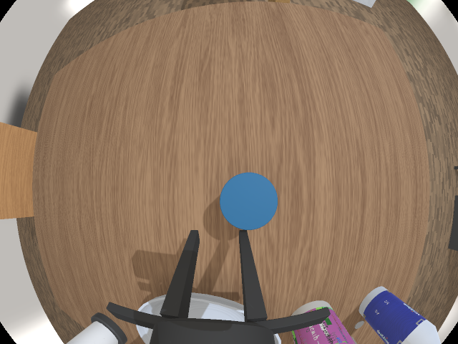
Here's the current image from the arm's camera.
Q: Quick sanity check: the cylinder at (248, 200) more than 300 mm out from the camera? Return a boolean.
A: False
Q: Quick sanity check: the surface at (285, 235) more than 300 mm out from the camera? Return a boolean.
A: False
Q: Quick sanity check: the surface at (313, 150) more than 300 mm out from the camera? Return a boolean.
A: False
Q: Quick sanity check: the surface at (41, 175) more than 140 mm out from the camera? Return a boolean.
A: True
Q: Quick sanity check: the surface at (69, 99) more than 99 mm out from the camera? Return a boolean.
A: True
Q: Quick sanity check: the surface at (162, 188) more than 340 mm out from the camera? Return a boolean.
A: False
